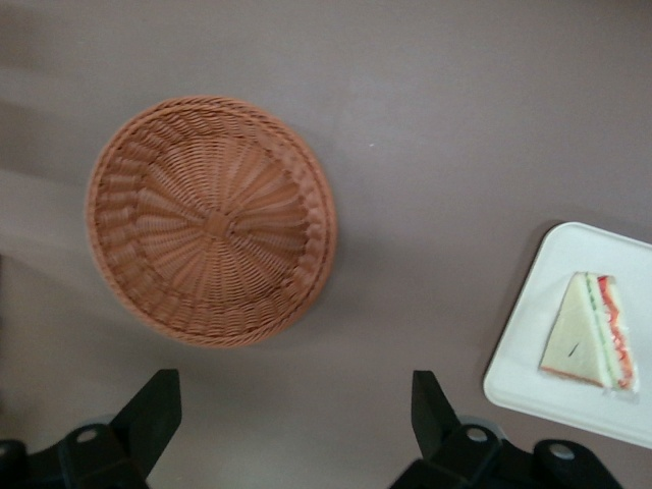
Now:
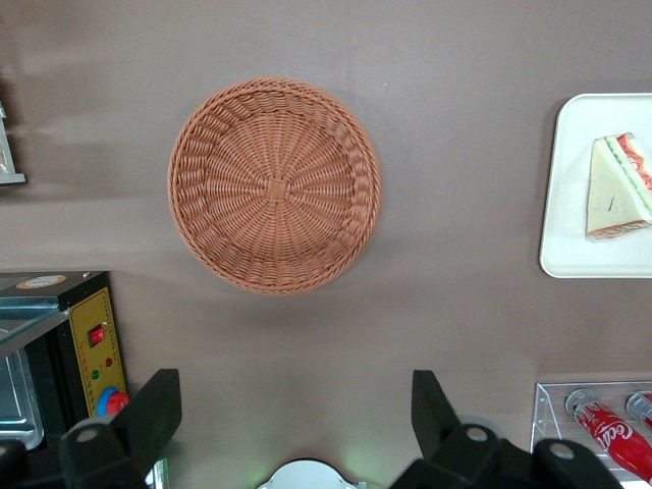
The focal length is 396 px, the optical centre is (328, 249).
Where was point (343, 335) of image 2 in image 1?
[251, 400]
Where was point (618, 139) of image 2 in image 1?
[599, 279]
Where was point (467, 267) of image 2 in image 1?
[405, 365]
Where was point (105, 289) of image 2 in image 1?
out of view
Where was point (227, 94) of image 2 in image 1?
[186, 103]
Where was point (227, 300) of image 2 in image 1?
[131, 325]
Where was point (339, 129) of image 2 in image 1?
[305, 180]
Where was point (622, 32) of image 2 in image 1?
[633, 171]
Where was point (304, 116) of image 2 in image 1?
[271, 153]
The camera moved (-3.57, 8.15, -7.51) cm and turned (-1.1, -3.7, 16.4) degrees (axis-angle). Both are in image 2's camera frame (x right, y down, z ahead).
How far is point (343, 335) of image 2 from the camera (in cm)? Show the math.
Match in image 1: (251, 400)
Lens distortion: small
With the camera's turn undone = (251, 400) rotated by (1.1, 3.7, -16.4) degrees = (321, 402)
Disparity in y = 402 - 335 = 67 px
Pixels from centre = 402 - 249 = 153 px
Depth = (focal length * move down - pixels from centre * move ahead) / disparity = (396 * 8.15 - 153 * (-7.51)) / 67 = (3227.4 - (-1149.03)) / 67 = 4376.43 / 67 = 65.3 cm
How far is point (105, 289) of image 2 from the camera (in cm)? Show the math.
Match in image 1: out of view, so can't triangulate
Depth ~ 61.5 cm
